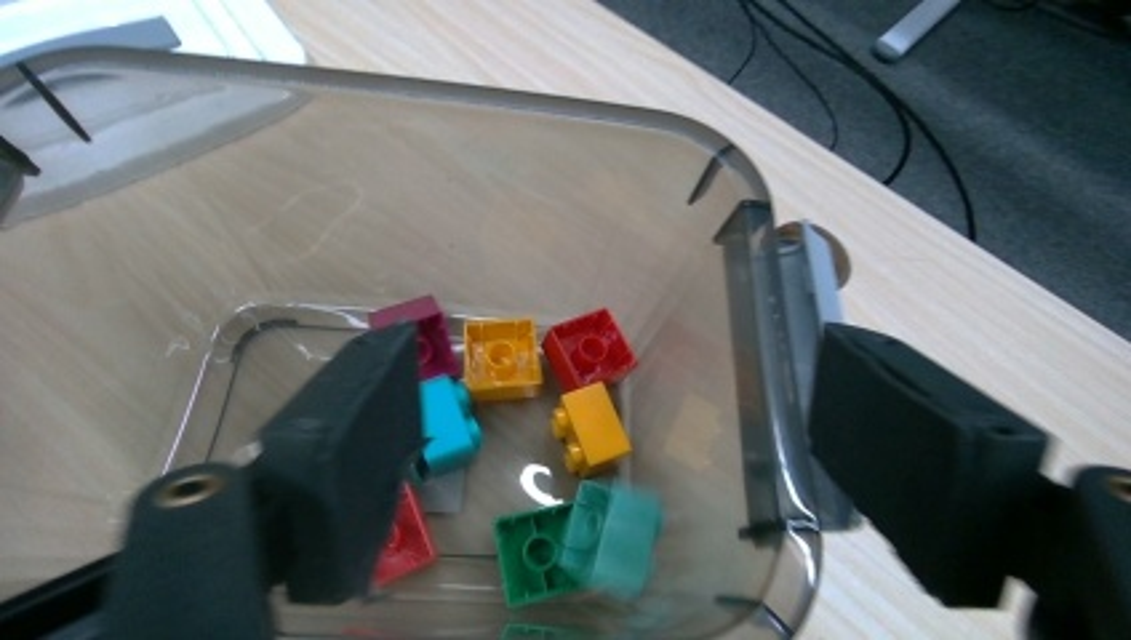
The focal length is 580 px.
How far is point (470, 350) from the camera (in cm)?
26.0
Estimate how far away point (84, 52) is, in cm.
17.1
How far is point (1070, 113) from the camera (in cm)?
144.6
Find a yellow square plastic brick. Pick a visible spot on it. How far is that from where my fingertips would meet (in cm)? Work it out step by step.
Where the fingertips would meet: at (610, 353), depth ≈ 11.2 cm
Yellow square plastic brick: at (500, 340), depth ≈ 26.1 cm
Ahead = object depth - fingertip depth = 26.1 - 11.2 = 14.9 cm
Right of the fingertips ≈ -3.8 cm
Down from the fingertips ≈ 0.3 cm
Total distance = √(ahead² + right² + down²) = √(14.9² + (-3.8)² + 0.3²) = 15.4 cm
